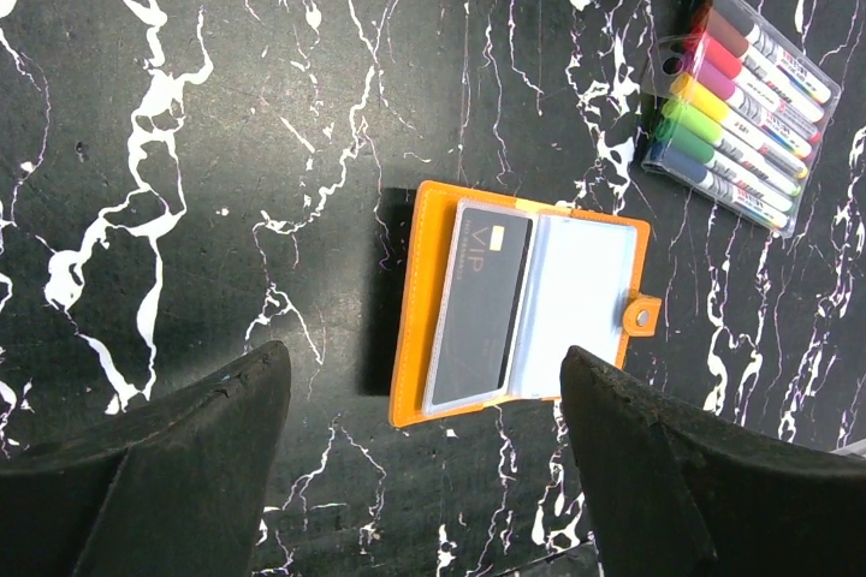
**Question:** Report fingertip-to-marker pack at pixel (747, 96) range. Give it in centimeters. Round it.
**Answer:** 27 centimetres

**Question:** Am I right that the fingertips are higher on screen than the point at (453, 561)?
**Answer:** yes

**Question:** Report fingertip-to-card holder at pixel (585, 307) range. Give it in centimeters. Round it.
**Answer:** 15 centimetres

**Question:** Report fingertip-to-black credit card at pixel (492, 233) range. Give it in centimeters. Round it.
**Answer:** 9 centimetres

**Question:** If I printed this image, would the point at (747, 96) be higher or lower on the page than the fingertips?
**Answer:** higher

